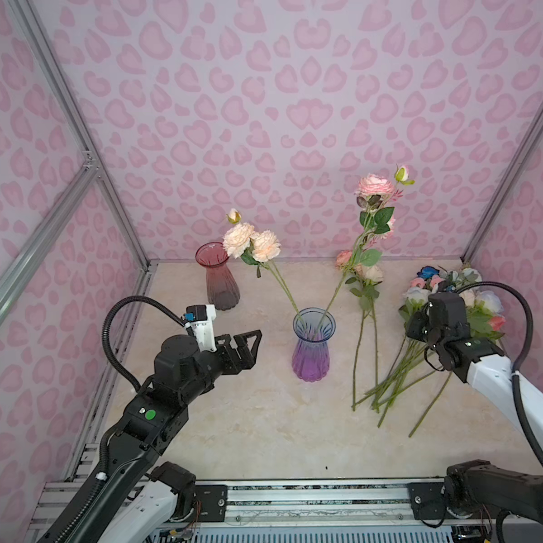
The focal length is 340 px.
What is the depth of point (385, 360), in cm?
96.8
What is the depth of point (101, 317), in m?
0.989
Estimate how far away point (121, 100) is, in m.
0.856
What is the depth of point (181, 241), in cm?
120.7
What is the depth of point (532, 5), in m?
0.716
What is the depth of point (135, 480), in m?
0.484
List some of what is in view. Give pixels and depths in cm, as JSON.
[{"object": "peach carnation flower stem", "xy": [257, 249], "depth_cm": 70.8}, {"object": "purple blue glass vase", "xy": [315, 326], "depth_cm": 82.7}, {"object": "left aluminium frame profile", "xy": [93, 172], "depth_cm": 90.7}, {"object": "red glass vase", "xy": [222, 289], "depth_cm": 103.5}]
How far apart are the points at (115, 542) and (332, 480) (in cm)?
45.4
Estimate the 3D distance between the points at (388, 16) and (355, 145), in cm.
28.6
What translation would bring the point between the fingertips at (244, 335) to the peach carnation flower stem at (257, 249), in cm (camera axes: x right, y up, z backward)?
3.0, 18.3, 2.1
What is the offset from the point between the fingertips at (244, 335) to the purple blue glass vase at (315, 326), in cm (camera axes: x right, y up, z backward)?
16.1, 0.7, -9.8
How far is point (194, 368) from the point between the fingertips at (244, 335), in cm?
19.2
